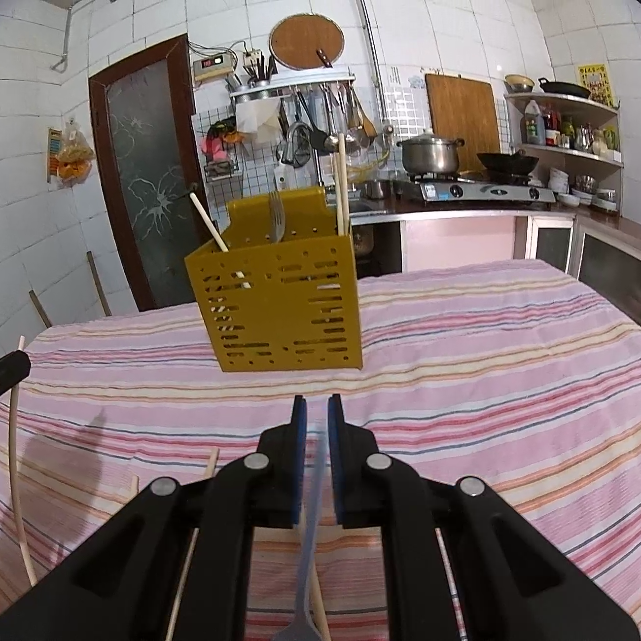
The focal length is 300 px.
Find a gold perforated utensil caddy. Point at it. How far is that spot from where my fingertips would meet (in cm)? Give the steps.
Where the fingertips would meet: pixel (317, 407), depth ≈ 12.9 cm
Gold perforated utensil caddy: pixel (277, 305), depth ≈ 26.8 cm
Ahead = object depth - fingertip depth = 26.8 - 12.9 = 13.9 cm
Right of the fingertips ≈ -3.5 cm
Down from the fingertips ≈ -5.2 cm
Straight-line distance = √(ahead² + right² + down²) = √(13.9² + (-3.5)² + (-5.2)²) = 15.2 cm
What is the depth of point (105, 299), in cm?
160.1
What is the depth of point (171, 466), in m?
0.203
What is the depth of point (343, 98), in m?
1.150
